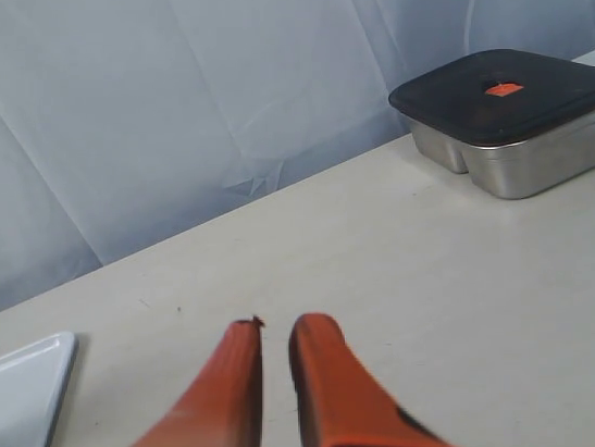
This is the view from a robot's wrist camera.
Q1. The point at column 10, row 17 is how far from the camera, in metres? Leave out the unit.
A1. 0.630

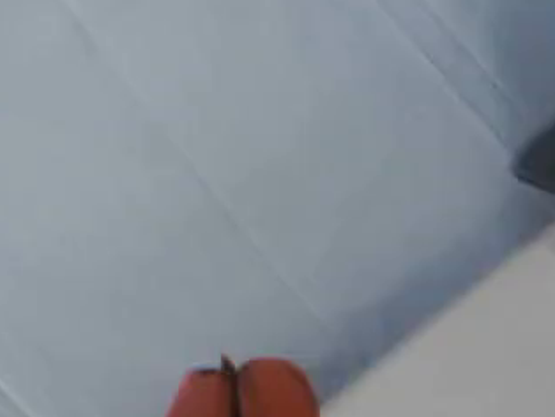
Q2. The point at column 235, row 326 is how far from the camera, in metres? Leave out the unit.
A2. 0.800

